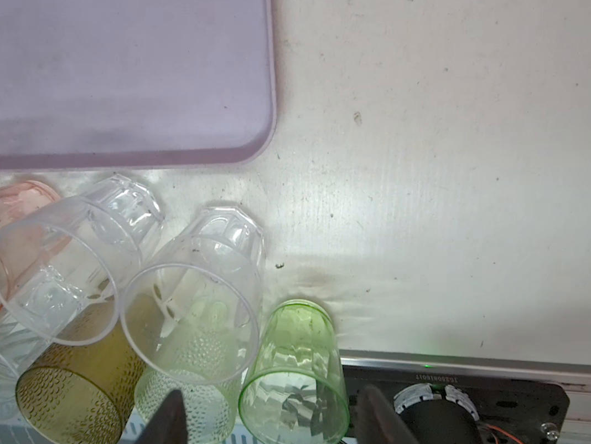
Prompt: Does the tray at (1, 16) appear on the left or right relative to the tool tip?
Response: Left

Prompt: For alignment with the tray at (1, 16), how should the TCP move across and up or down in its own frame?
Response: Left: 17.6 centimetres and up: 7.6 centimetres

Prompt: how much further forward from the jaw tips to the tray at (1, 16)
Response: Approx. 21.7 centimetres

